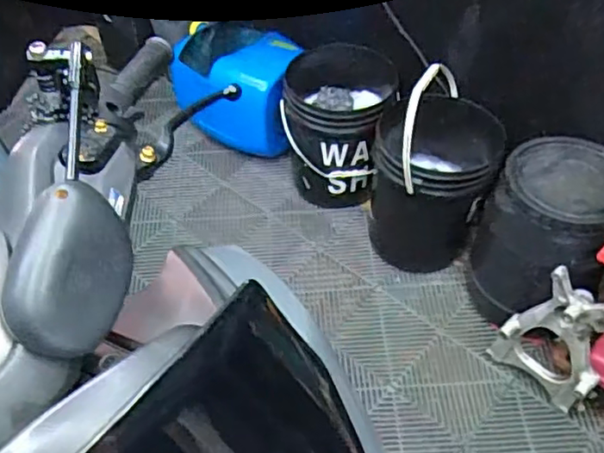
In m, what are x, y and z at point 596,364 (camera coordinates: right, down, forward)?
(0.615, 0.289, 1.341)

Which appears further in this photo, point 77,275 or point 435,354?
point 435,354

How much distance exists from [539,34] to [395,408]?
88.1 centimetres

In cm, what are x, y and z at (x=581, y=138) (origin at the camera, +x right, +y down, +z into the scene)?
(62.3, -19.8, 143.4)

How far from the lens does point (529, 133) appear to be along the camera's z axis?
4.886 feet

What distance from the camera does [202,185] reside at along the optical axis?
193.0cm

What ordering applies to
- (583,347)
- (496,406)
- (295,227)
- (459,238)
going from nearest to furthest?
(583,347), (496,406), (459,238), (295,227)

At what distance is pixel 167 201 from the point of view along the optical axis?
6.108ft

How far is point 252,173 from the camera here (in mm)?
1953

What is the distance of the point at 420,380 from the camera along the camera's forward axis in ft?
4.876

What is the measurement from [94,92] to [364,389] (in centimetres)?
112.9

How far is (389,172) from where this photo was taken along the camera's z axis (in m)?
1.518

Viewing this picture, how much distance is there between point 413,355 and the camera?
153.1 cm

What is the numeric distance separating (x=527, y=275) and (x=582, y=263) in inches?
4.47

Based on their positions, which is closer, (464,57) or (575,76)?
(575,76)

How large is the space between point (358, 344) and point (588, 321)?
546 mm

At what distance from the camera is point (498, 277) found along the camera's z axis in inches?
56.57

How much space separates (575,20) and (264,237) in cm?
93.3

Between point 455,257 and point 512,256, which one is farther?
point 455,257

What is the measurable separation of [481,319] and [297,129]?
674mm

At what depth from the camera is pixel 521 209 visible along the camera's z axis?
133.1 cm

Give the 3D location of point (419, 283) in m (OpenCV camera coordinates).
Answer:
(0.301, 0.148, 1.635)

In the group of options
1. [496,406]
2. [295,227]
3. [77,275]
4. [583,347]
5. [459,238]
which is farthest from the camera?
[295,227]
